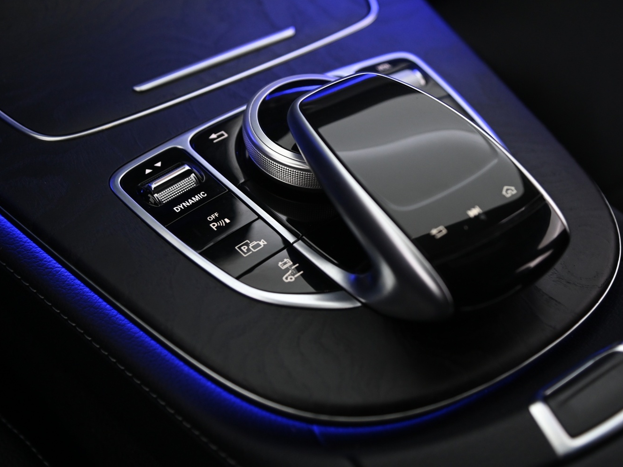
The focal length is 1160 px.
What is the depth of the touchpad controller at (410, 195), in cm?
41.9
